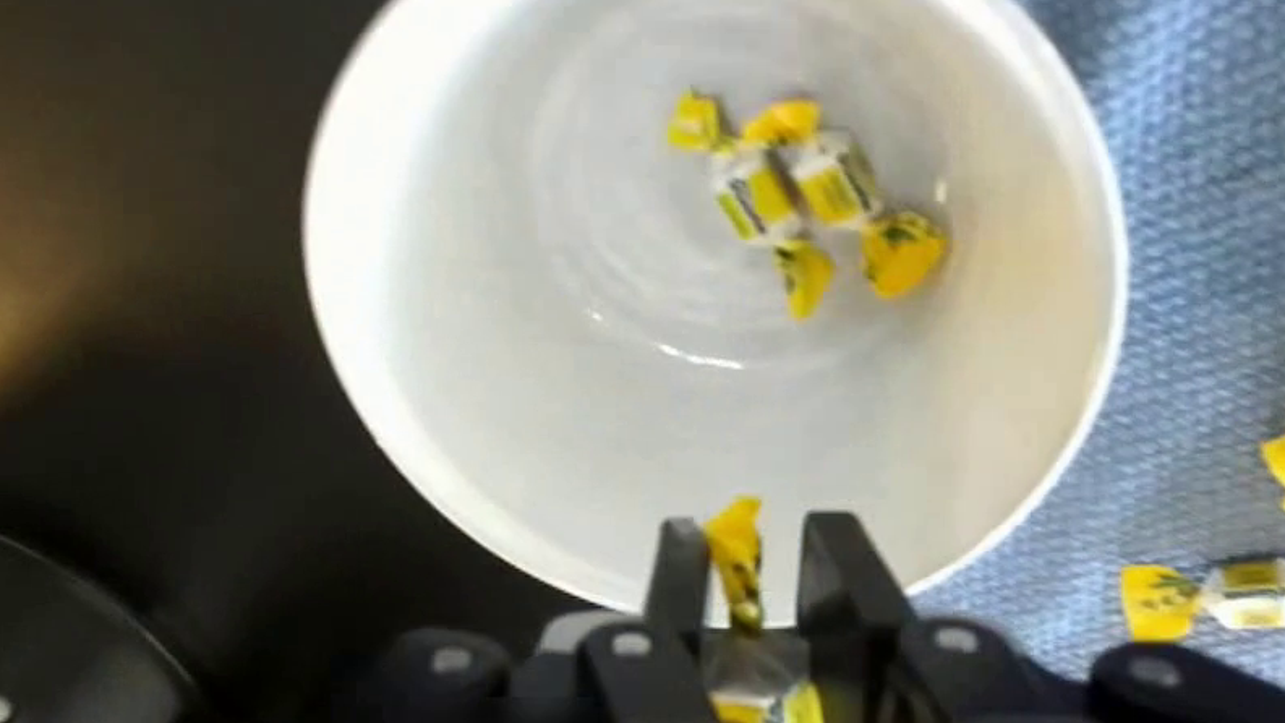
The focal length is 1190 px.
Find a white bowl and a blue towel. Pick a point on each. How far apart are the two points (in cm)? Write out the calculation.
White bowl: pixel (538, 438), depth ≈ 29.6 cm
Blue towel: pixel (1219, 115), depth ≈ 25.5 cm
Difference across the image ≈ 16.1 cm
Depth difference = 29.6 - 25.5 = 4.1 cm
Straight-line distance = sqrt(difference across the image^2 + depth difference^2) = sqrt(16.1^2 + 4.1^2) = 16.6 cm
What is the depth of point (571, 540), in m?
0.29
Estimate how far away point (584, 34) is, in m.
0.27
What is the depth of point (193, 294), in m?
0.37
